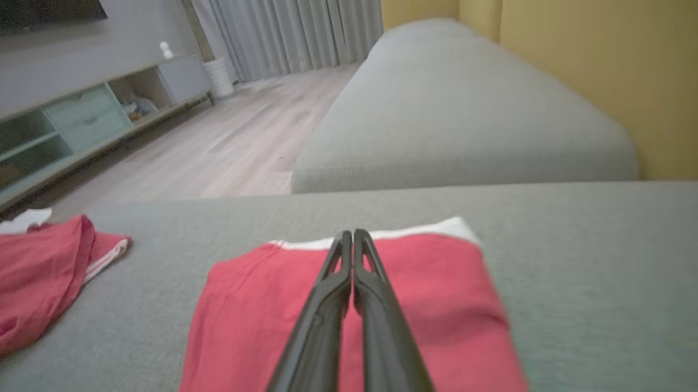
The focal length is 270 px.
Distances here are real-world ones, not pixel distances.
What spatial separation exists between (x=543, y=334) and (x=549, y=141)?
1.142ft

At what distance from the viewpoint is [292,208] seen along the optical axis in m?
0.30

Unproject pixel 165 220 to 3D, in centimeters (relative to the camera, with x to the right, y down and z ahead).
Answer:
(-23.1, 0.3, 33.5)

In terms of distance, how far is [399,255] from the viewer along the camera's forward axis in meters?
0.15

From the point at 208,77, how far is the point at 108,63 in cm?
78.7

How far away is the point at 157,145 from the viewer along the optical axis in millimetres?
2012

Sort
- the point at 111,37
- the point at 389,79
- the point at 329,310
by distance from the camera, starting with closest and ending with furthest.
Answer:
the point at 329,310 → the point at 389,79 → the point at 111,37

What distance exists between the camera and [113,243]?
0.29 m

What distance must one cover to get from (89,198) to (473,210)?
199.5 centimetres

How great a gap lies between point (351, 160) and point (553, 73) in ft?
2.03

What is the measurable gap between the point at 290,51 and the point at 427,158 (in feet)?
11.79

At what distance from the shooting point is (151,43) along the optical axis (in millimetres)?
2428

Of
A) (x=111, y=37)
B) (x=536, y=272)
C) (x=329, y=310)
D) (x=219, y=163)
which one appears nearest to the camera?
(x=329, y=310)

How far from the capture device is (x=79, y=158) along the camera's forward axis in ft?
5.30

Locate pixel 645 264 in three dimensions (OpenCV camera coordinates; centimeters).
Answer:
(19.0, 2.9, 16.4)

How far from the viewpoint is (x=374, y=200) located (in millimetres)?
286

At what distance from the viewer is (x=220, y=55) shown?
3.27 meters

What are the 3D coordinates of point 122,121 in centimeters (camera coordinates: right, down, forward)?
(-161.9, -69.4, 186.8)

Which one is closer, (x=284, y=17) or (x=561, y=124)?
(x=561, y=124)

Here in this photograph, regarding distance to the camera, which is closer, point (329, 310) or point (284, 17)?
point (329, 310)

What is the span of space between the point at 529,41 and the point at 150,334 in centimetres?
112.6

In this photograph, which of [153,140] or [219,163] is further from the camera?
[153,140]

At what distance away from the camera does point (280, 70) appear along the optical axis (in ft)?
11.34
